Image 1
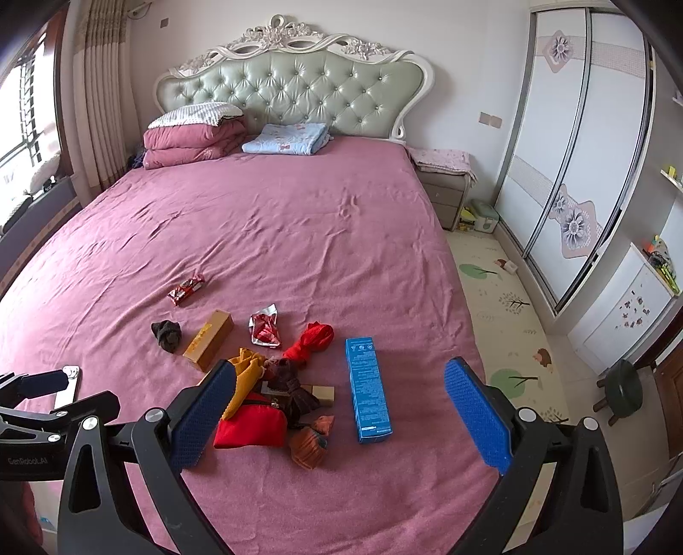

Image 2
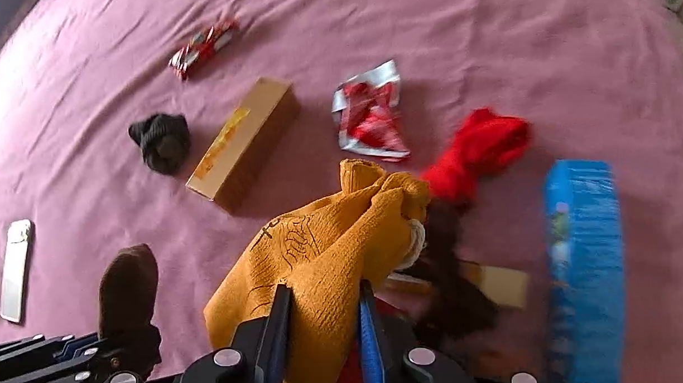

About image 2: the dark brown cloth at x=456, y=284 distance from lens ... 19.7 cm
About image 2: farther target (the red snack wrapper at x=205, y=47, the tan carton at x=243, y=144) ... the red snack wrapper
